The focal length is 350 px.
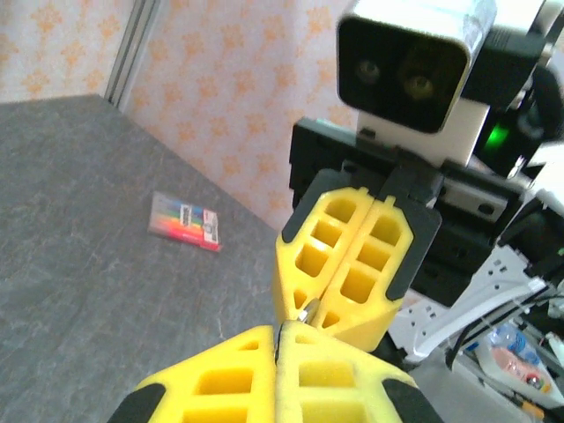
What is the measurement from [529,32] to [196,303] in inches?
20.31

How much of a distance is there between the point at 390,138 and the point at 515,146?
0.10 meters

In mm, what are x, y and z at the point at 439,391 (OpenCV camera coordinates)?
(310, 344, 658)

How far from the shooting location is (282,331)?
0.273 feet

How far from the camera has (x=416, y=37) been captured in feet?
0.32

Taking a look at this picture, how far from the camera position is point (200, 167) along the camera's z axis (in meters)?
0.88

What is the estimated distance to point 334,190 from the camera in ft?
0.46

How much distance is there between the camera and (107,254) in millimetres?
513

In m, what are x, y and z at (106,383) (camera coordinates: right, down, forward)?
(-0.194, 0.194, 0.388)

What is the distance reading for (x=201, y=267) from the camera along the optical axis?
596 millimetres

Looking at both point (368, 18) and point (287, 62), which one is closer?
point (368, 18)

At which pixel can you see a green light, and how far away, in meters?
(500, 137), 0.217 meters

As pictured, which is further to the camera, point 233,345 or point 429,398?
point 429,398

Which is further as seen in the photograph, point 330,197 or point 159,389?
point 330,197

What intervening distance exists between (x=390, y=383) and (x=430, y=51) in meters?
0.09

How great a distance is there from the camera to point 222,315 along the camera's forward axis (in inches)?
21.55

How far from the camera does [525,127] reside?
210 millimetres

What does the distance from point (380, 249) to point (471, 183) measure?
57 millimetres
